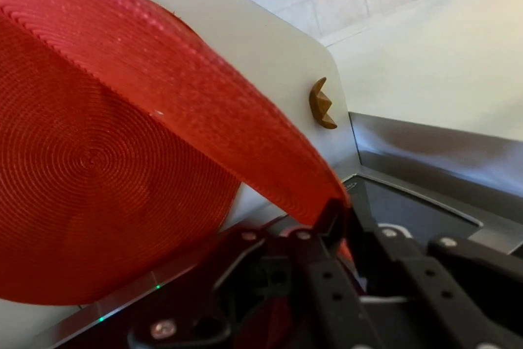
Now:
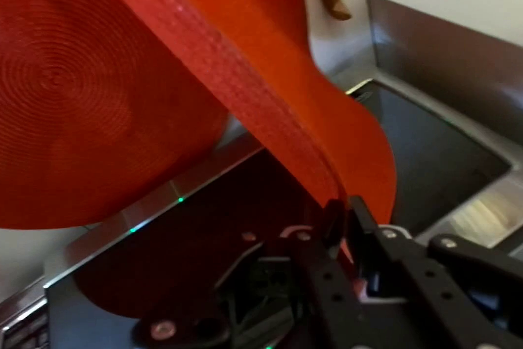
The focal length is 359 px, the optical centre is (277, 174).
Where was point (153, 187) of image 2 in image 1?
[155, 269]
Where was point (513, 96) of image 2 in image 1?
[474, 176]
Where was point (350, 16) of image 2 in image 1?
[336, 126]
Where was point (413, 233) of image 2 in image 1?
hidden
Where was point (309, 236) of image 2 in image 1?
on the gripper
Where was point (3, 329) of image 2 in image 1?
out of view
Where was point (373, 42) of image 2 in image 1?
[357, 150]
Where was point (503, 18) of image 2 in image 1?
[453, 118]
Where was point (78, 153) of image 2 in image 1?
[94, 227]
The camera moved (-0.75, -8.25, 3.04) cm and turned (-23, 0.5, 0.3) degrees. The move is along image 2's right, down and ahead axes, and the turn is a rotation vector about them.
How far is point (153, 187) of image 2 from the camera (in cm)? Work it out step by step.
Same point in image 1: (155, 269)
Lens distortion: small
Corrected for the turn = (155, 269) rotated by (23, -0.5, -0.3) degrees = (155, 123)
Shift in y = 123 − 187 = -64 px
Pixels from centre = 123 − 174 = -51 px
Depth = (focal length × move down − pixels from centre × move ahead) / shift = (359 × (-8.25) − (-51) × 3.04) / (-64) = (-2961.75 − (-155.04)) / (-64) = -2806.71 / (-64) = 43.9 cm
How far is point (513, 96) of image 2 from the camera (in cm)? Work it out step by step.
Same point in image 1: (474, 176)
Lens distortion: small
Corrected for the turn = (474, 176) rotated by (23, -0.5, -0.3) degrees = (486, 23)
Shift in y = 23 − 96 = -73 px
Pixels from centre = 23 − 174 = -151 px
Depth = (focal length × move down − pixels from centre × move ahead) / shift = (359 × (-8.25) − (-151) × 3.04) / (-73) = (-2961.75 − (-459.04)) / (-73) = -2502.71 / (-73) = 34.3 cm
